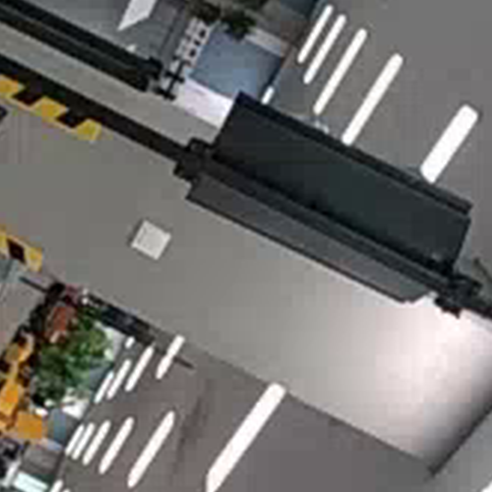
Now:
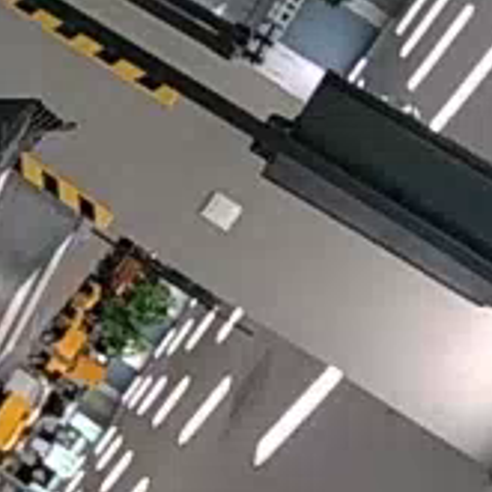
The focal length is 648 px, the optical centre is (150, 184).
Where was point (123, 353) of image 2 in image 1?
[63, 403]
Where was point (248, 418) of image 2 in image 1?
[195, 451]
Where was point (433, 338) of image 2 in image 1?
[363, 342]
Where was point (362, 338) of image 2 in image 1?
[297, 352]
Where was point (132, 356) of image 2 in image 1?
[72, 405]
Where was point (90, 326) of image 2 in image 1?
[27, 379]
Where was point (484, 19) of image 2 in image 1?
[376, 41]
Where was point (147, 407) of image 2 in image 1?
[92, 455]
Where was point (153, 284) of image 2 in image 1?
[88, 328]
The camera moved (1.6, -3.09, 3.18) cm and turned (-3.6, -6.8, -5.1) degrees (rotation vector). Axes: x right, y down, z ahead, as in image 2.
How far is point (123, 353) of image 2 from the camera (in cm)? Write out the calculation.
Same point in image 1: (63, 403)
Lens distortion: small
With the camera's turn undone = (63, 403) rotated by (3.6, 6.8, 5.1) degrees = (124, 352)
Shift in x = 124 − 123 = 1 px, too small to triangulate
Depth ≈ 1044.6 cm
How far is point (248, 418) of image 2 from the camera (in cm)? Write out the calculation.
Same point in image 1: (195, 451)
Lens distortion: small
With the camera's turn undone = (195, 451) rotated by (3.6, 6.8, 5.1) degrees = (249, 414)
Shift in y = 414 − 418 = -4 px, too small to triangulate
Depth ≈ 607.9 cm
